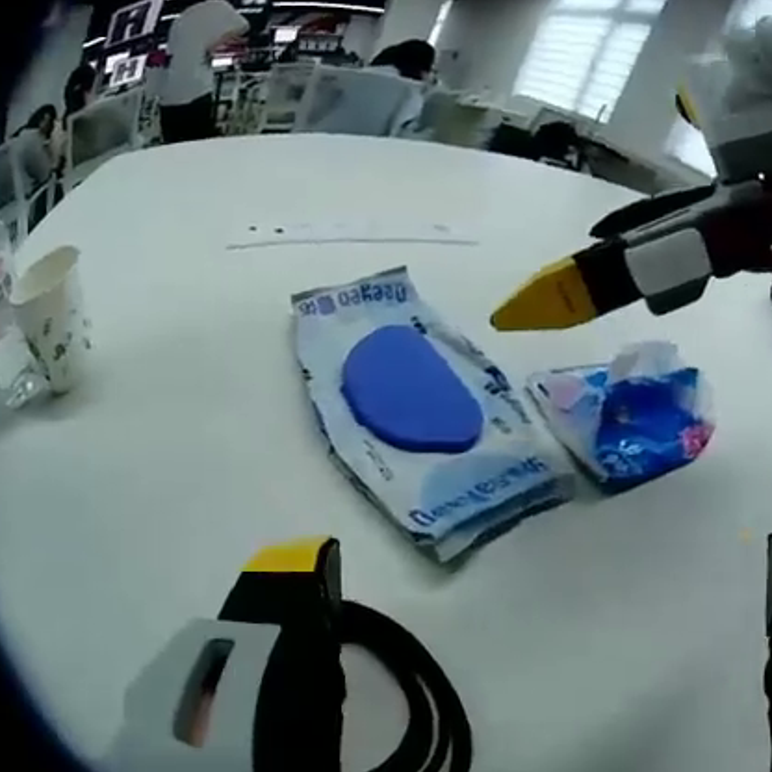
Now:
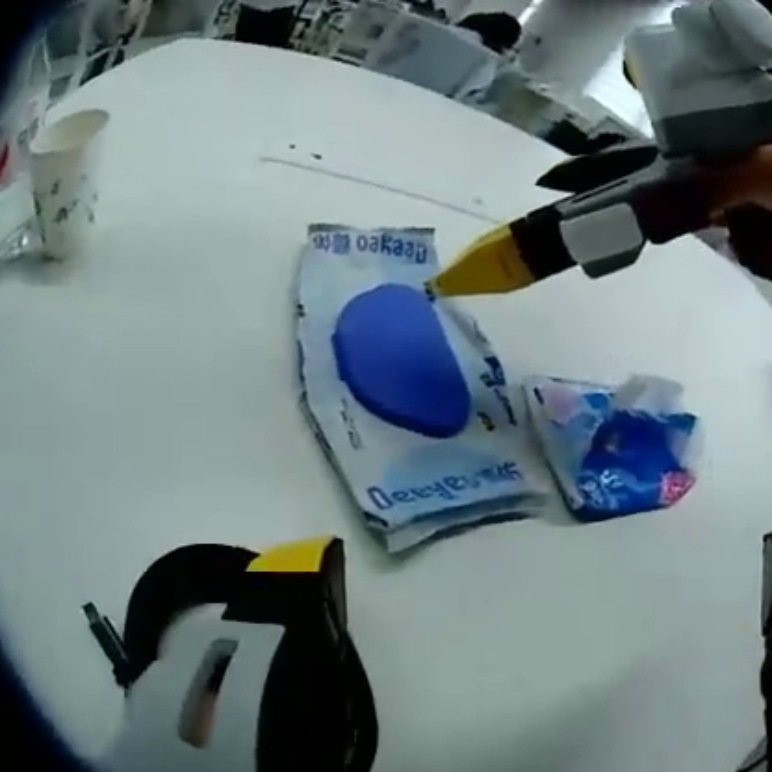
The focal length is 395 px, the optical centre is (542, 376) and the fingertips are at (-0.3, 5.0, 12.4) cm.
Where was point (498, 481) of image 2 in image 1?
[525, 476]
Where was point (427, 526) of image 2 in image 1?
[470, 531]
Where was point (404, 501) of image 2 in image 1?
[444, 514]
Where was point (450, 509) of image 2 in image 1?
[486, 511]
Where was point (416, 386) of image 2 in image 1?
[429, 412]
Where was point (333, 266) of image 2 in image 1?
[324, 326]
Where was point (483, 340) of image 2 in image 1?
[478, 354]
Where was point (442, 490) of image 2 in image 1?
[475, 497]
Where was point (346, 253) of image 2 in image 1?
[332, 312]
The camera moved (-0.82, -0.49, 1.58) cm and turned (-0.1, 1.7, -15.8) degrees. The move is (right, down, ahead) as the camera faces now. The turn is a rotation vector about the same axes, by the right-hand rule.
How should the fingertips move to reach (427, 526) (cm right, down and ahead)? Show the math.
Same point in image 1: (470, 531)
Lens distortion: too large to triangulate
Depth ≈ 15.6 cm
Right of the camera ≈ -5.0 cm
Down from the camera ≈ 6.5 cm
Offset = (right, down, depth) - fingertips = (-5.0, 6.5, 15.6) - (-0.3, 5.0, 12.4) = (-4.7, 1.5, 3.2) cm
Would closing now pinch that exact spot? no
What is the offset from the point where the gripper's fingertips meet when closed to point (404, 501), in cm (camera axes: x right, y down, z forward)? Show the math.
Same point in image 1: (444, 514)
Lens distortion: too large to triangulate
Depth ≈ 15.5 cm
Right of the camera ≈ -5.9 cm
Down from the camera ≈ 5.3 cm
Offset = (right, down, depth) - fingertips = (-5.9, 5.3, 15.5) - (-0.3, 5.0, 12.4) = (-5.6, 0.3, 3.1) cm
Would closing now pinch that exact spot? no
